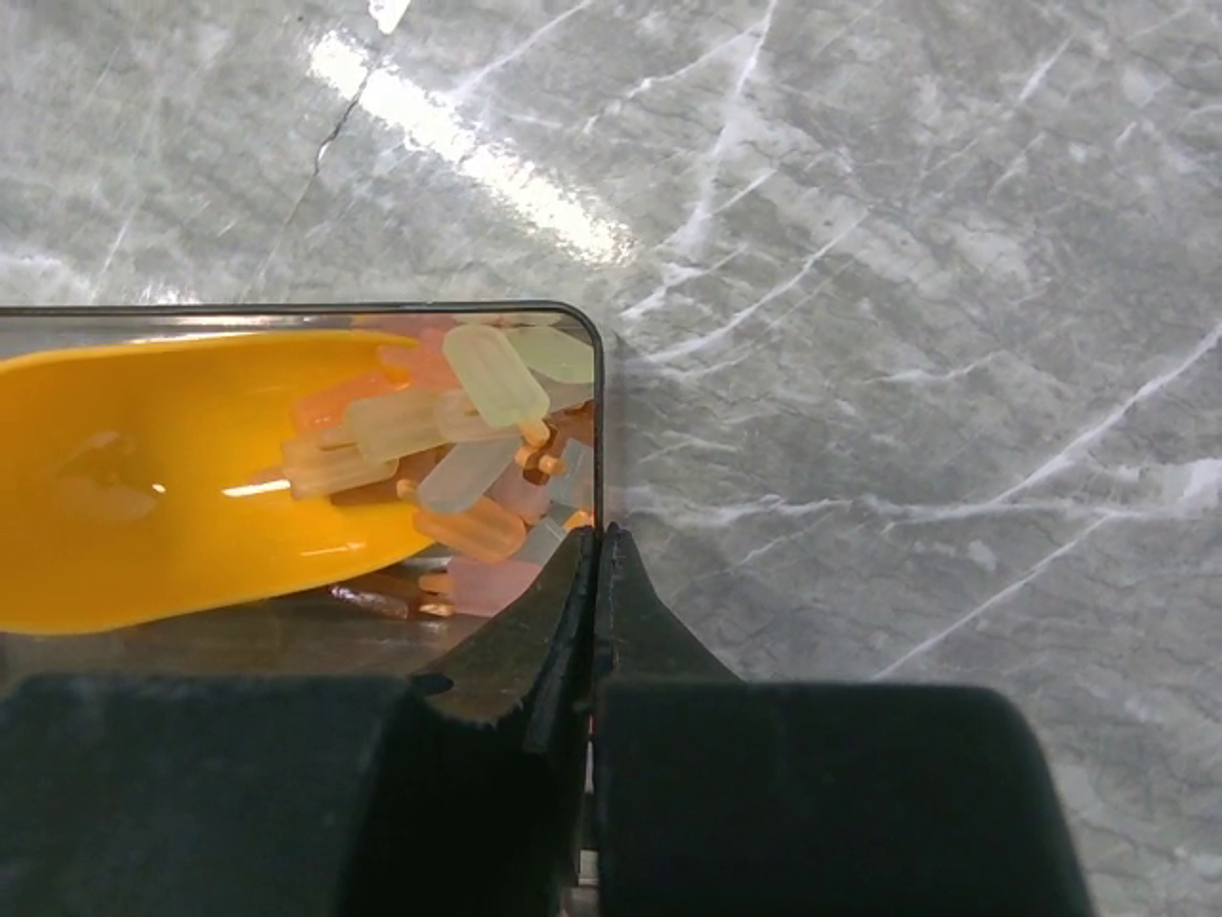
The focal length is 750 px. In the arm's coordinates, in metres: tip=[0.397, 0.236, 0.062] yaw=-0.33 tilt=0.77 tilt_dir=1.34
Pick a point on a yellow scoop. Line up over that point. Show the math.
Yellow scoop: pixel (138, 514)
Spot straight below the gripper: (625, 505)
Gap right in the image ≈ -0.113 m
Gap up in the image ≈ 0.002 m
Image right, in the arm's axes = (cos(yaw), sin(yaw)) = (cos(-0.33), sin(-0.33)) = (0.946, -0.324)
Image up, in the arm's axes = (-sin(yaw), cos(yaw)) = (0.324, 0.946)
Move = gap right · image right + gap up · image up = -0.113 · (0.946, -0.324) + 0.002 · (0.324, 0.946) = (-0.106, 0.039) m
Target = tip + move = (0.397, 0.236) + (-0.106, 0.039) = (0.291, 0.275) m
Distance to move = √((-0.106)² + 0.039²) = 0.113 m
Lined up before the move (within 0.02 m)? 0.113 ≥ 0.02, so no
